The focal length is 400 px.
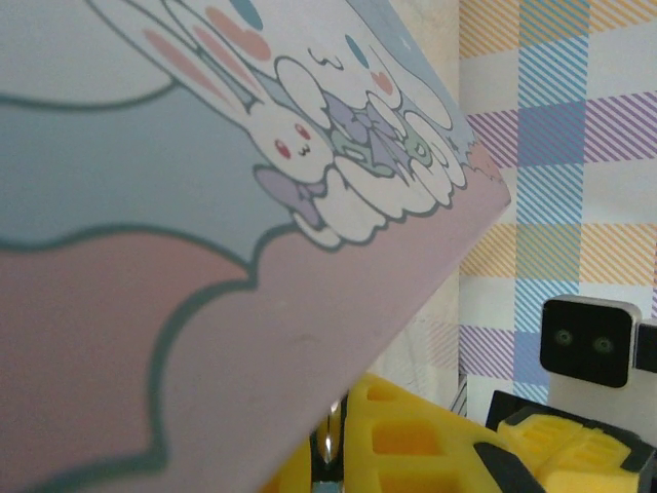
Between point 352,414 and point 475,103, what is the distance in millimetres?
670

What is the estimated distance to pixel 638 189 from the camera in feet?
1.804

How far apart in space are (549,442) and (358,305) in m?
0.151

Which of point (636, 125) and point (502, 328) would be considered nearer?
point (636, 125)

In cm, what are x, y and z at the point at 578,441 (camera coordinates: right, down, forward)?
(10.7, 8.1, 16.7)

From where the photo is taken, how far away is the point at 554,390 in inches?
8.59

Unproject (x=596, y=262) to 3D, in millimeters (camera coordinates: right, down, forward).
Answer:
(403, 21, 586)

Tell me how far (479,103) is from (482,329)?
37.1cm

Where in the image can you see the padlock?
[329,444]

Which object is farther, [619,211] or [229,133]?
[619,211]

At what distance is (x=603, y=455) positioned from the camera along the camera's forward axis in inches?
6.20

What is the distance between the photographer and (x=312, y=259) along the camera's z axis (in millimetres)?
60

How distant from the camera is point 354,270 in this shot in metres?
0.065

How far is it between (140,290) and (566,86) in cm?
69.1

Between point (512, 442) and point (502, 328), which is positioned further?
point (502, 328)

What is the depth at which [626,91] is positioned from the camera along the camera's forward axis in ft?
1.779

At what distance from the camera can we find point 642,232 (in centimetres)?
55.4

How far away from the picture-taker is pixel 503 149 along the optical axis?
62.9 centimetres
